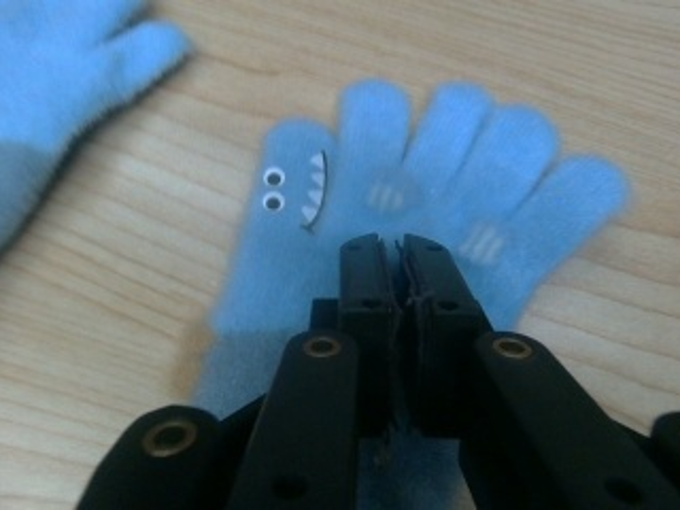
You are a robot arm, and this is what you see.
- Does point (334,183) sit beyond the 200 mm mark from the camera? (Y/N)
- N
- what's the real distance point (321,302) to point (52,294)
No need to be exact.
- 72 mm
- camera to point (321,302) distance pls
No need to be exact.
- 90 mm
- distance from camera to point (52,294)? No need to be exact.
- 114 mm
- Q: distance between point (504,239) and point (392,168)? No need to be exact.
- 35 mm
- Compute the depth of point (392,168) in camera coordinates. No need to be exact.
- 117 mm
